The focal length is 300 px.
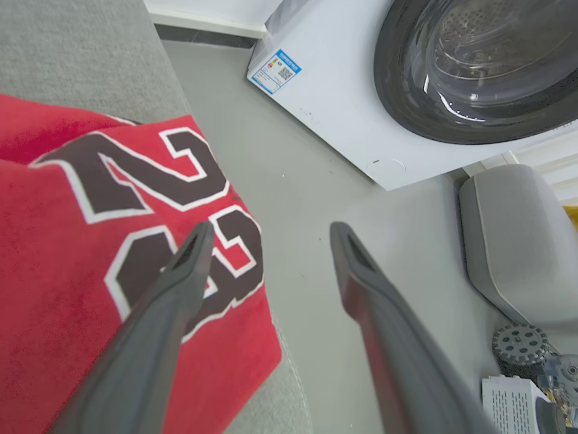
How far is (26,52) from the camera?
12.5 cm

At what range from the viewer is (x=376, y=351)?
7.2cm

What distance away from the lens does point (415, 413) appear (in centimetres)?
5.6

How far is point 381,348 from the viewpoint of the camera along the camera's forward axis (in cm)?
7.0

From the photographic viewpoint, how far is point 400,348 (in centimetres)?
6.7
